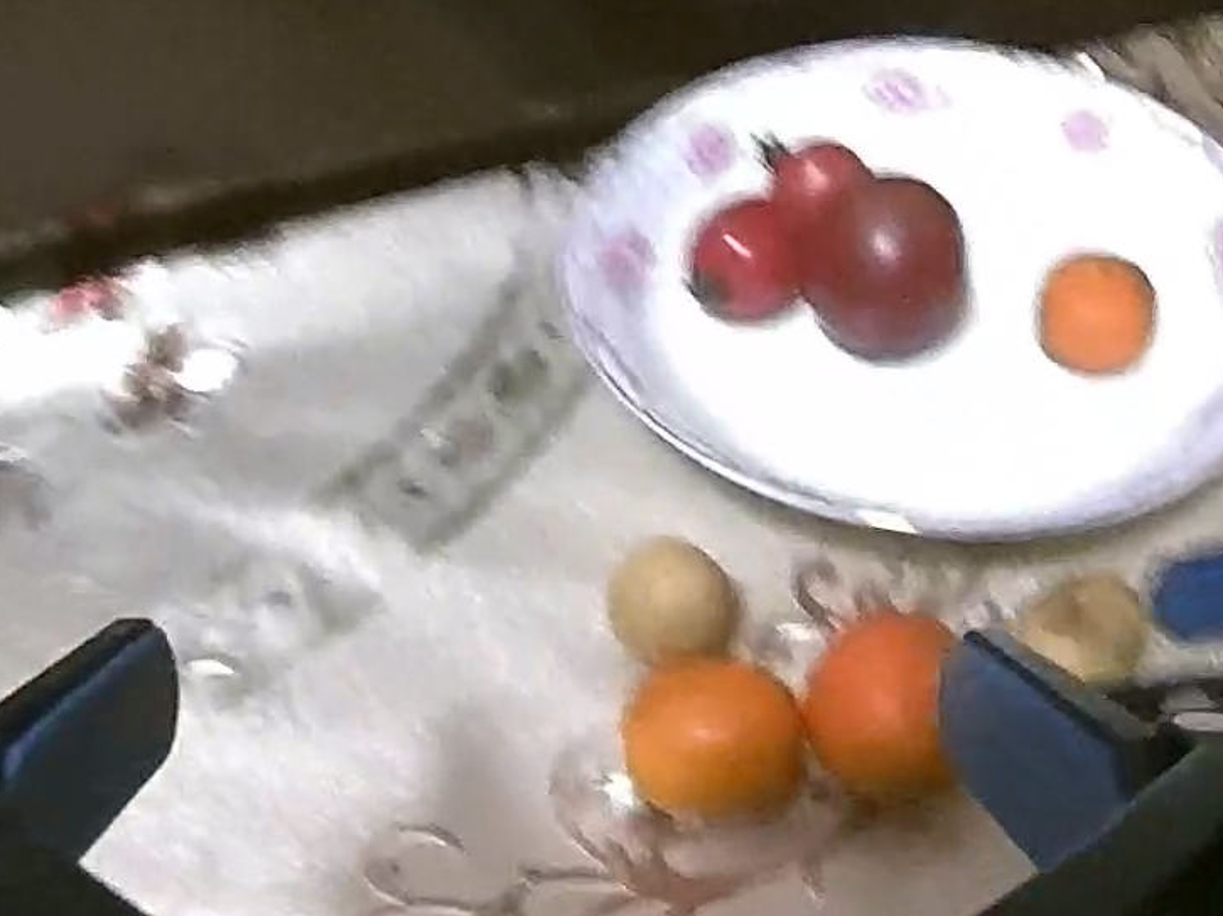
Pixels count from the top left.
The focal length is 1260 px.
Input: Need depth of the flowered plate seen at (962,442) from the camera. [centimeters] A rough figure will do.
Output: 28 cm
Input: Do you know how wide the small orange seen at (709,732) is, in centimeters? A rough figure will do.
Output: 3 cm
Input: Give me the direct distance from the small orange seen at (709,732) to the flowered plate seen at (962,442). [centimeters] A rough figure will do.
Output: 10 cm
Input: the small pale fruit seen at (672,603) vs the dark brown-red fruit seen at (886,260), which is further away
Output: the dark brown-red fruit
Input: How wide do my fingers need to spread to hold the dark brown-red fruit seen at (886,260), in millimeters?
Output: 40 mm
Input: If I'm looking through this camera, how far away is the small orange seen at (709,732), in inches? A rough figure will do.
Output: 8 in
